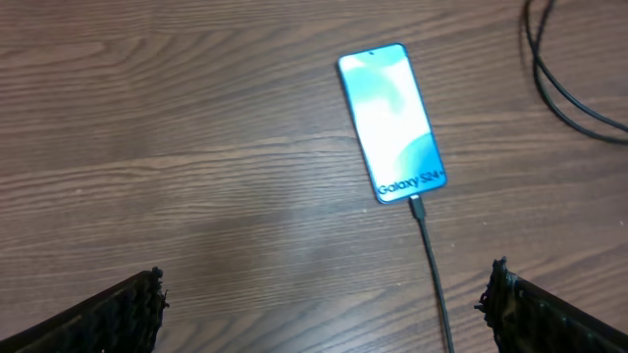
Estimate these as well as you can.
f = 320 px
Measured from the camera, the surface at (189, 299) is 30 cm away.
Judging by eye, the surface at (412, 269) is 32 cm from the camera.
The depth of the surface at (471, 291) is 32 cm.
The depth of the surface at (286, 208) is 31 cm.
The photo places the surface at (255, 66) at a depth of 33 cm.
From where the picture was taken, the surface at (496, 91) is about 35 cm away.
